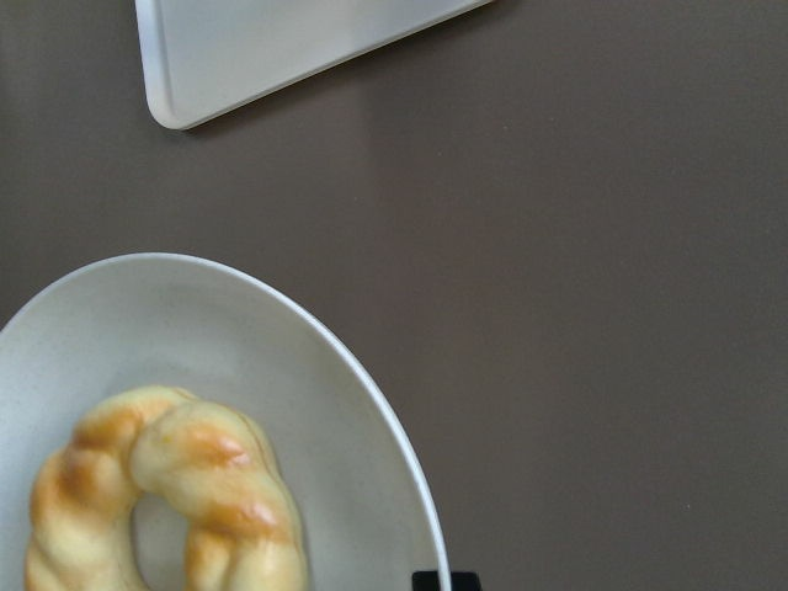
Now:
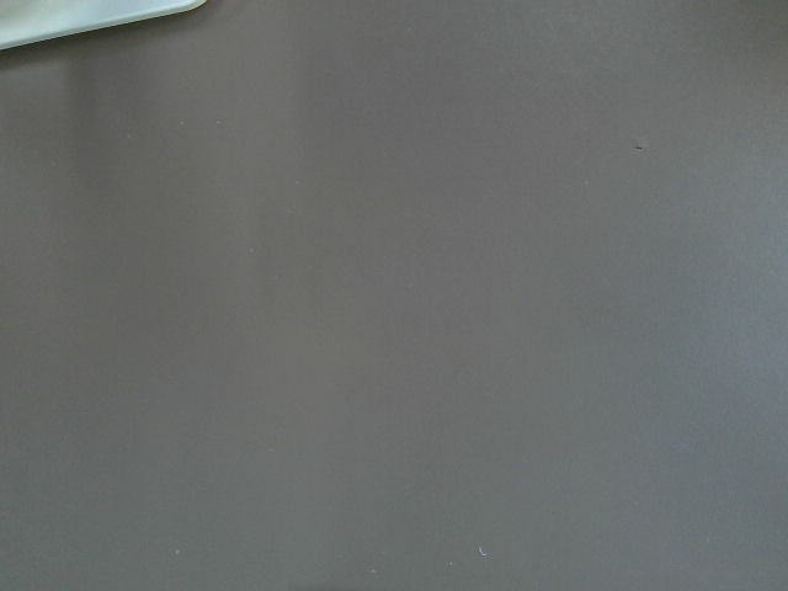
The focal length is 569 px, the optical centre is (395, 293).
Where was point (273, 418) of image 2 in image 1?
[678, 469]
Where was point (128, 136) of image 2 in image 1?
[434, 152]
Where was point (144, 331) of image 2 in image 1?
[484, 374]
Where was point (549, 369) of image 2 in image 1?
out of view
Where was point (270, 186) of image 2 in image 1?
[630, 183]
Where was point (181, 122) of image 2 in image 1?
[498, 126]
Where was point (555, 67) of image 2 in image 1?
out of view
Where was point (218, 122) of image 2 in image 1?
[547, 118]
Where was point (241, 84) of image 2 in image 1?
[572, 68]
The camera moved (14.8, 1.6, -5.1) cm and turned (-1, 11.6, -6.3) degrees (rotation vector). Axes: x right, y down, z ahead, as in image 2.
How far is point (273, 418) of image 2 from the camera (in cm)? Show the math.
In image 1: (678, 469)
Lens distortion: small
With the camera's turn undone = (678, 469) rotated by (1, -11.6, 6.3) degrees = (527, 468)
Shift in x = 527 - 273 = 254 px
Pixels from centre = 527 - 395 = 132 px
Depth = (focal length · move right - pixels from centre · move ahead) / shift = (569 · 14.8 - 132 · (-5.1)) / 254 = (8421.2 - (-673.2)) / 254 = 9094.4 / 254 = 35.8 cm
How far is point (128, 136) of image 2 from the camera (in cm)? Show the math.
In image 1: (434, 152)
Lens distortion: small
With the camera's turn undone = (434, 152) rotated by (1, -11.6, 6.3) degrees = (334, 140)
Shift in x = 334 - 128 = 206 px
Pixels from centre = 334 - 395 = -61 px
Depth = (focal length · move right - pixels from centre · move ahead) / shift = (569 · 14.8 - (-61) · (-5.1)) / 206 = (8421.2 - 311.1) / 206 = 8110.1 / 206 = 39.4 cm
